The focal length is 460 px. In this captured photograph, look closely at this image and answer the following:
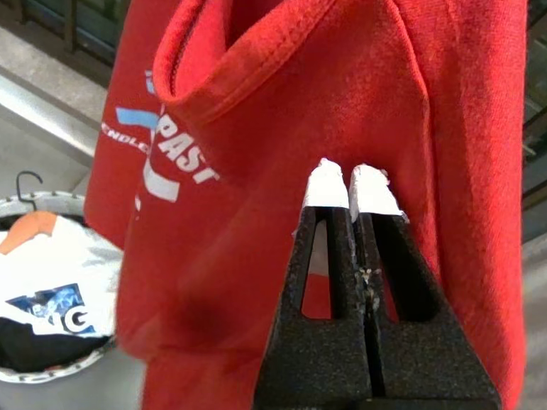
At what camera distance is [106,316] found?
85.8 centimetres

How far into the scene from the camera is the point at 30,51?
1.172m

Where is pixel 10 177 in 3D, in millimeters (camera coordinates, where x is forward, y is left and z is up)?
(1317, 724, 76)

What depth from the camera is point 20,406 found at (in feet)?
3.246

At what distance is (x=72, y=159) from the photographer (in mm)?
1386

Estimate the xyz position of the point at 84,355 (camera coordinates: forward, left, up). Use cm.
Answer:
(86.5, 34.1, -27.4)

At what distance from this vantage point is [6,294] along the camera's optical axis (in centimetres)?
84.3

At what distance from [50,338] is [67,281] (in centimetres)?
10.3

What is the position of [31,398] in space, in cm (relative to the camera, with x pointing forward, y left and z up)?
(99.9, 50.3, -40.5)

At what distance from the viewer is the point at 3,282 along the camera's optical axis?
2.793ft

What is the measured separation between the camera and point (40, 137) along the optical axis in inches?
54.34

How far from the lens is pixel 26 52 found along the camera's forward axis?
1.170m

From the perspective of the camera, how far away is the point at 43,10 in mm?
1135
